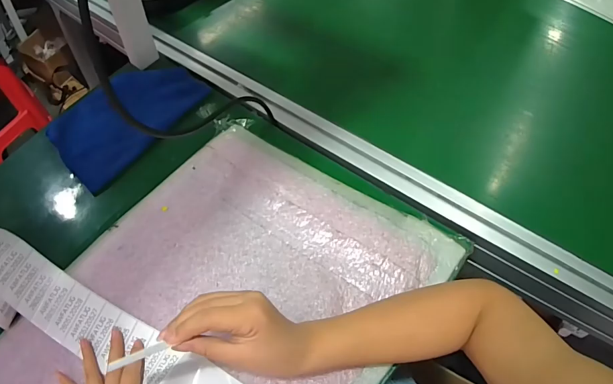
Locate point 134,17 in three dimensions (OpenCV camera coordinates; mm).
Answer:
(-271, -263, 565)

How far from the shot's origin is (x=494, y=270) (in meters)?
0.466

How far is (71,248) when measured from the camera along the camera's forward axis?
0.457m

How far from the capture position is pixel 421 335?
0.347m

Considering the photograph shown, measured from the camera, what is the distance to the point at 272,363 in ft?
1.027

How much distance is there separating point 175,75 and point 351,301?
42.8 centimetres

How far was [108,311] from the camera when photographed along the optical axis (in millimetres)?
409

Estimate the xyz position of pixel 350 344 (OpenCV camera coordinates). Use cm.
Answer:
(3.6, 13.0, 33.4)

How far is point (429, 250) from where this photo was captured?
435mm

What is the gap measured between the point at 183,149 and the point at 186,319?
0.956 ft

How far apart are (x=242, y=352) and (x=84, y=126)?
437 millimetres

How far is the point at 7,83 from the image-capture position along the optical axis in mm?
1422

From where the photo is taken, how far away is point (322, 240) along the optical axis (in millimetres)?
448

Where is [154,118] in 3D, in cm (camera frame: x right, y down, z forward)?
(-21.1, -9.7, 53.9)

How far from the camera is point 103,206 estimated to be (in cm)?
49.4
